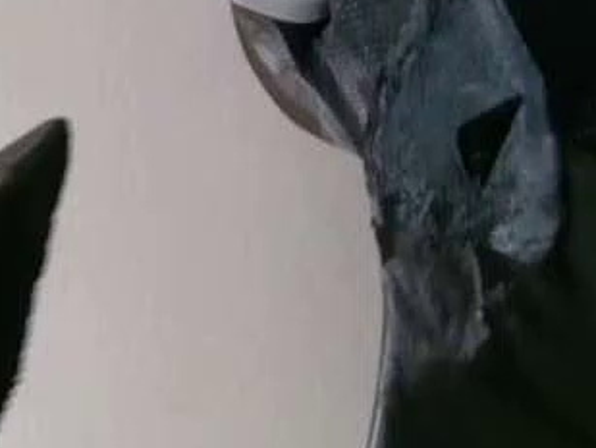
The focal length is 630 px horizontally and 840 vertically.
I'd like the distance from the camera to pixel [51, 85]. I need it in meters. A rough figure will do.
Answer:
Roughly 0.24 meters from the viewpoint.
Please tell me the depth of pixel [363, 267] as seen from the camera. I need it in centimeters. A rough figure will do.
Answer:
Its depth is about 23 centimeters.
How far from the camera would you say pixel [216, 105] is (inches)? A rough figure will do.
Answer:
I'd say 9 inches.
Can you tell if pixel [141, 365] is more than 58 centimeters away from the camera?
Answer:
No.
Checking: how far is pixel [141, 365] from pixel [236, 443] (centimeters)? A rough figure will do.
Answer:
Straight line: 6 centimeters.
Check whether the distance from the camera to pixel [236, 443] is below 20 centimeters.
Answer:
No.
